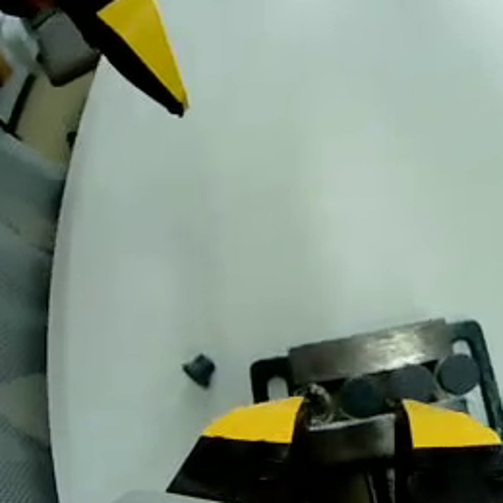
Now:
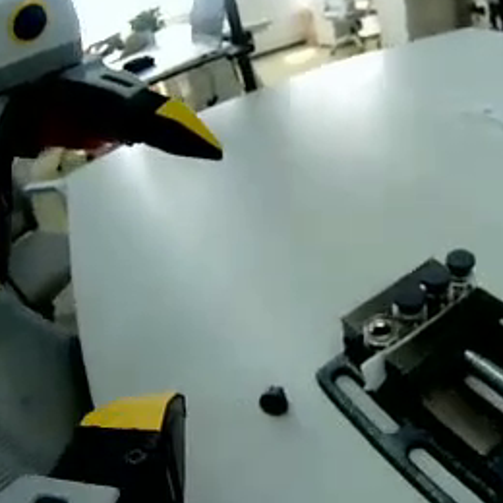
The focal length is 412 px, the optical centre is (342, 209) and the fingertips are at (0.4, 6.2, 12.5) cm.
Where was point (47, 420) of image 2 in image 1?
[9, 286]
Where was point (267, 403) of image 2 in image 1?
[192, 371]
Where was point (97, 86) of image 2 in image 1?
out of view
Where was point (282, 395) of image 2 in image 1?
[209, 372]
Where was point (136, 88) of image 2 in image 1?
out of view
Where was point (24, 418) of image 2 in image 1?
out of view
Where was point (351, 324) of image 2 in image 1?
[295, 363]
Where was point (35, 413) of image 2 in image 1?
[5, 269]
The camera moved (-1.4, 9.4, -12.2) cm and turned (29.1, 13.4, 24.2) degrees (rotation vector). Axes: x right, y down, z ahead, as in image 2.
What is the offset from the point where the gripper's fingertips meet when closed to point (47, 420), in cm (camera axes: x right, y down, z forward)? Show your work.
Same point in image 1: (9, 286)
Lens distortion: too large to triangulate
Depth ~ 22.1 cm
Right of the camera ~ -22.3 cm
Down from the camera ~ 16.0 cm
Offset = (right, down, depth) - fingertips = (-22.3, 16.0, 22.1) - (0.4, 6.2, 12.5) = (-22.7, 9.8, 9.6) cm
Between the fingers? no
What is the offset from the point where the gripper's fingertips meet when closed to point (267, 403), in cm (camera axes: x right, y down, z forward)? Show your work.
Same point in image 1: (192, 371)
Lens distortion: large, but it has little effect on this depth
With the camera's turn undone = (192, 371) rotated by (-29.1, -13.4, -24.2) degrees = (153, 894)
Shift in y = 894 - 403 = 491 px
Pixels from centre = 894 - 209 = 685 px
Depth = (focal length * move down - pixels from centre * move ahead) / shift = (412 * 9.4 - 685 * (-12.2)) / 491 = (3872.8 - (-8357)) / 491 = 12229.8 / 491 = 24.9 cm
Right of the camera ~ -4.9 cm
Down from the camera ~ 12.9 cm
Offset = (right, down, depth) - fingertips = (-4.9, 12.9, 24.9) - (0.4, 6.2, 12.5) = (-5.3, 6.7, 12.4) cm
Between the fingers? no
